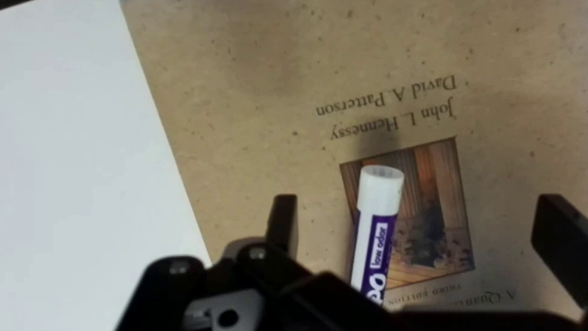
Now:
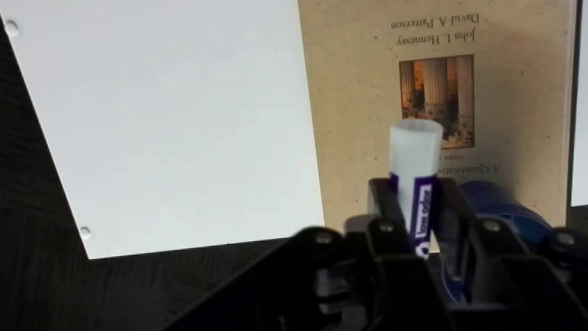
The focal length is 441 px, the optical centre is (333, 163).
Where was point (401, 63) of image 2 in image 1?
[343, 166]
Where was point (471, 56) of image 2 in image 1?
[451, 140]
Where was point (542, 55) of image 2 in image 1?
[558, 123]
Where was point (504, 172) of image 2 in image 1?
[523, 297]
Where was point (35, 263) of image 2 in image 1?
out of view
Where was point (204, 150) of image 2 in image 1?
[81, 294]
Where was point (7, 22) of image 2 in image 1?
out of view
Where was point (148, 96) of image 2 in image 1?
out of view
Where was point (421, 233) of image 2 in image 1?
moved
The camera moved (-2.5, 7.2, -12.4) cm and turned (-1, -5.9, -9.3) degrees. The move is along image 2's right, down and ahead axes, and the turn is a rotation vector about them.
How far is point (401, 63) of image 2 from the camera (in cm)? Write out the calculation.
Same point in image 1: (343, 166)
Lens distortion: small
Corrected for the turn = (343, 166) rotated by (1, 5.9, 9.3) degrees = (389, 164)
Parallax in y = 164 - 63 = 101 px
Pixels from centre = 164 - 163 = 1 px
Depth = (focal length * move down - pixels from centre * move ahead) / parallax = (441 * 7.2 - 1 * (-12.4)) / 101 = (3175.2 - (-12.4)) / 101 = 3187.6 / 101 = 31.6 cm
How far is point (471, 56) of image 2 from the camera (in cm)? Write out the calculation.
Same point in image 1: (451, 140)
Lens distortion: small
Corrected for the turn = (451, 140) rotated by (1, 5.9, 9.3) degrees = (504, 155)
Parallax in y = 155 - 56 = 99 px
Pixels from centre = 155 - 163 = -8 px
Depth = (focal length * move down - pixels from centre * move ahead) / parallax = (441 * 7.2 - (-8) * (-12.4)) / 99 = (3175.2 - 99.2) / 99 = 3076 / 99 = 31.1 cm
